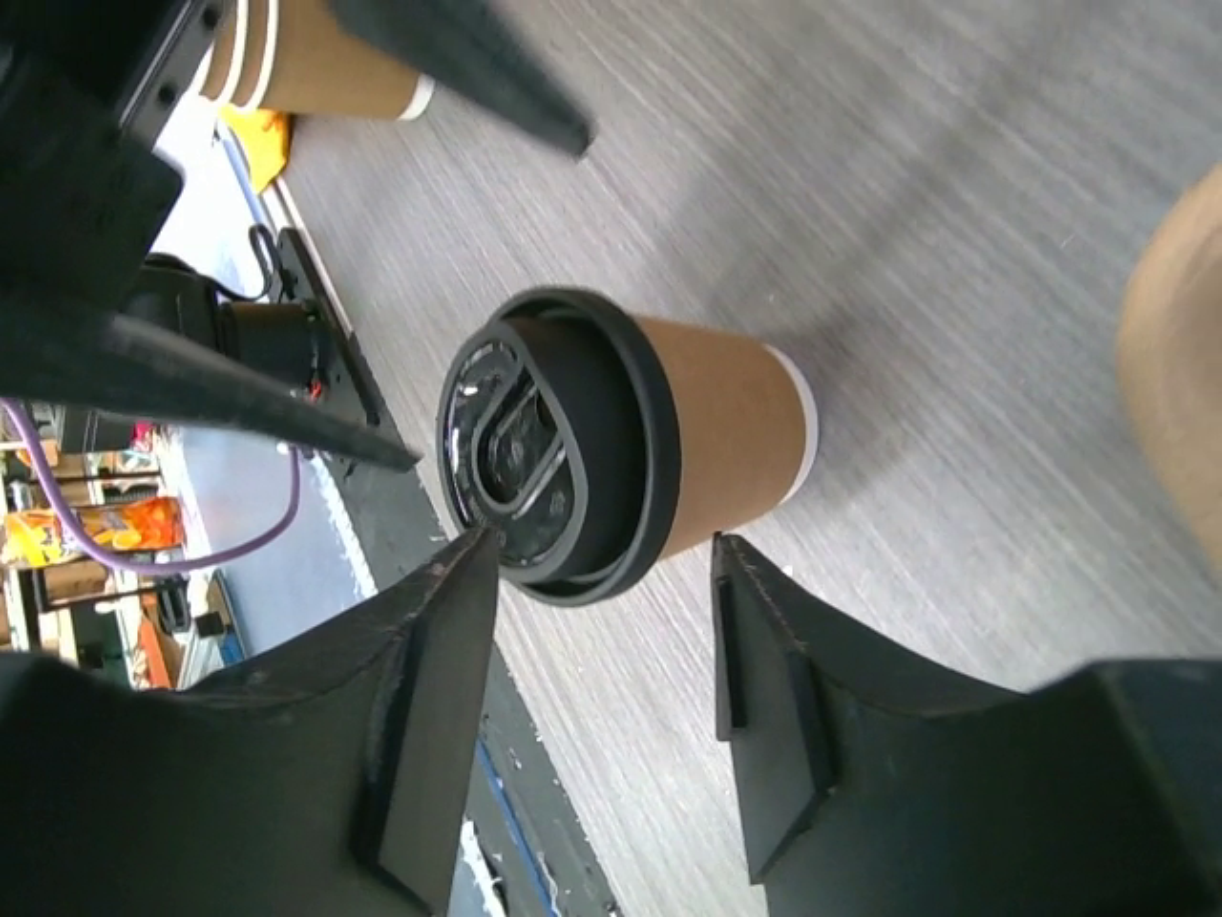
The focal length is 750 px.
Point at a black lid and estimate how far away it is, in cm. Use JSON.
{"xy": [558, 425], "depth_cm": 17.9}
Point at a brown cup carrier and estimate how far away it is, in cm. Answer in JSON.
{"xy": [1169, 344], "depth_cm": 12.3}
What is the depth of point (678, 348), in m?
0.201
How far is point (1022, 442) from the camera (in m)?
0.202
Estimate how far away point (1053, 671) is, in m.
0.201
